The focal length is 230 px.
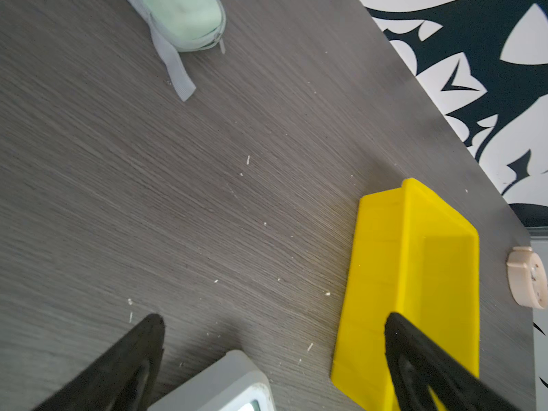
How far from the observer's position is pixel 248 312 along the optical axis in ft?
0.751

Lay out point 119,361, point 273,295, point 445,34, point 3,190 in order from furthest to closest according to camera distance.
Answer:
point 445,34
point 273,295
point 3,190
point 119,361

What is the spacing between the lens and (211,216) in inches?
8.73

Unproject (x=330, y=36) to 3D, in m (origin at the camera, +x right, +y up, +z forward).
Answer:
(0.089, 0.250, 0.358)

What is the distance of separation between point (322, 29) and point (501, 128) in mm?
505

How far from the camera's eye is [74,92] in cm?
17.6

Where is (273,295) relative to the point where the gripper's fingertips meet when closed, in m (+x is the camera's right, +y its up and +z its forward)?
(0.003, -0.040, 0.151)

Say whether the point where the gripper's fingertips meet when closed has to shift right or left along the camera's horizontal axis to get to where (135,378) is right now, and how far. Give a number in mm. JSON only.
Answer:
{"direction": "left", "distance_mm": 45}

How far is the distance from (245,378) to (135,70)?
10.21 inches

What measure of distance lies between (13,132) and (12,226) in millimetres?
62

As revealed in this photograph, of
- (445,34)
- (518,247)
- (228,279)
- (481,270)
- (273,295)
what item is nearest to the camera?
(228,279)

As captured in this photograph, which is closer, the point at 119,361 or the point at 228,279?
the point at 119,361

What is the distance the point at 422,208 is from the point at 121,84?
363 mm

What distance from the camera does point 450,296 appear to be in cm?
32.8

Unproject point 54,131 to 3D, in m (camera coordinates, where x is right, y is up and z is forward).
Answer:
(-0.166, 0.052, 0.167)

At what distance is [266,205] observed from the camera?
25.5 cm

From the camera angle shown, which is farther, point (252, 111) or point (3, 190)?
point (252, 111)

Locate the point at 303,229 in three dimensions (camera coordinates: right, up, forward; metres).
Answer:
(0.035, -0.026, 0.278)

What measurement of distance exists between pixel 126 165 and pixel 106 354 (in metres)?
0.159

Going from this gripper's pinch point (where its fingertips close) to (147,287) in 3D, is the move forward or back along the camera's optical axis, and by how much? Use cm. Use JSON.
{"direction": "forward", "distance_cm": 9.1}

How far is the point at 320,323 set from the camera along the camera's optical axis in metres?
0.272

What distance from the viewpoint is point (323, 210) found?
0.976 ft

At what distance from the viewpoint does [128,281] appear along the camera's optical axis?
18.0cm

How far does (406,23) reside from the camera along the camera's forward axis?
17.79 inches

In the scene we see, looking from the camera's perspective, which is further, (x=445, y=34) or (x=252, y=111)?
(x=445, y=34)

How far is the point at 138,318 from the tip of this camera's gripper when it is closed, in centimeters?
13.9

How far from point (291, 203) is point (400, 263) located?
0.421ft
